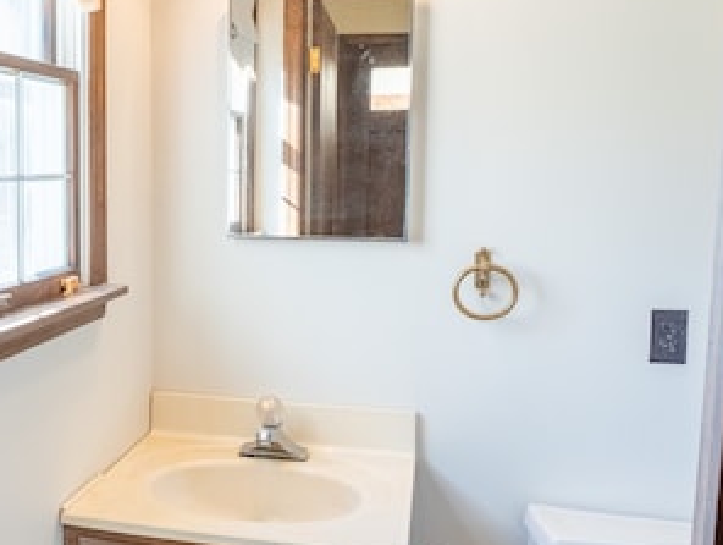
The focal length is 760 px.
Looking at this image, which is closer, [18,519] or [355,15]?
[18,519]

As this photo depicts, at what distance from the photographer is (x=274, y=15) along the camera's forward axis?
1872mm

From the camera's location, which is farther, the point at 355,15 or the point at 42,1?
the point at 355,15

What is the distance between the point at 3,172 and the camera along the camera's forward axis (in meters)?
1.39

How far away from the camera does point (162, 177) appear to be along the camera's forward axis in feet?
6.50

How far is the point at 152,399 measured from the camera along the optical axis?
2.02 metres

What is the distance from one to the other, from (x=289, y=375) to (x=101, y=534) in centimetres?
63

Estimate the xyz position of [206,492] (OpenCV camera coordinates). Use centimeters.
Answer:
(-39, 55, 187)

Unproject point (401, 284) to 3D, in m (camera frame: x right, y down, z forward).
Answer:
(0.10, 0.03, 1.92)

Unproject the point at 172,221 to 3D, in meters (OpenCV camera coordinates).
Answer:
(-0.51, -0.14, 1.99)

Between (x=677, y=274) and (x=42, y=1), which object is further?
(x=677, y=274)

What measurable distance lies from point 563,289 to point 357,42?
78cm

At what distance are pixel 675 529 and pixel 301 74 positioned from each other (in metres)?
1.41

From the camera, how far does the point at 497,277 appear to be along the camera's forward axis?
74.2 inches

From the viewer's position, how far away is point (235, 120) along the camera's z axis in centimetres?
193

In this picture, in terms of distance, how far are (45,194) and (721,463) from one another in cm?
135

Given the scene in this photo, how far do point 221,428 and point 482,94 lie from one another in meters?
1.09

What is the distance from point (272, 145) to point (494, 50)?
584 mm

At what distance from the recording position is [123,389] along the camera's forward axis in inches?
72.7

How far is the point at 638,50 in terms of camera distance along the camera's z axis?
1785 mm

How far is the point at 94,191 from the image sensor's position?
1660 millimetres
